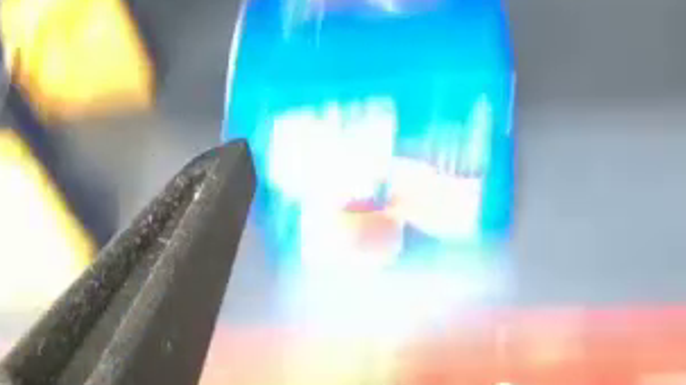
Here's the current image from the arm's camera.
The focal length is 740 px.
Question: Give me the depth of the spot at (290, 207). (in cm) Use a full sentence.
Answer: Relative to the camera, the spot at (290, 207) sits at a depth of 29.3 cm.

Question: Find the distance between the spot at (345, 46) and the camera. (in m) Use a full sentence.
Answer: The distance from the camera to the spot at (345, 46) is 0.275 m.

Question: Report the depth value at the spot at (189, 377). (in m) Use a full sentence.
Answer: Relative to the camera, the spot at (189, 377) sits at a depth of 0.098 m.

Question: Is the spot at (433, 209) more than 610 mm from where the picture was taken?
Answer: no

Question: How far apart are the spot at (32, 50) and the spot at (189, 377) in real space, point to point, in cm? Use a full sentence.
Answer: The spot at (32, 50) and the spot at (189, 377) sit about 32.1 cm from each other.

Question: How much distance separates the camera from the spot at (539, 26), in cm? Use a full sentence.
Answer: The spot at (539, 26) is at a depth of 40.3 cm.

